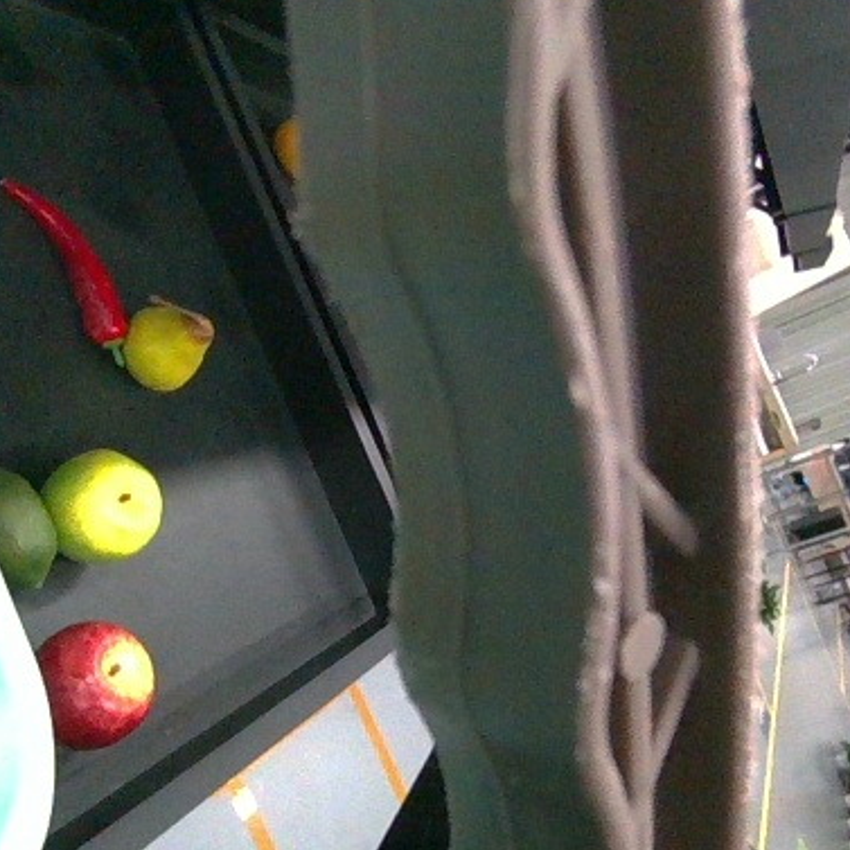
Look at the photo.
How wide is the lemon at (x=167, y=343) where the fingers would close on it? Give it in centimetres.
Answer: 6.1 centimeters
Compute the depth of the lemon at (x=167, y=343) in camera coordinates. Give it in centimetres.
Answer: 72.1 centimeters
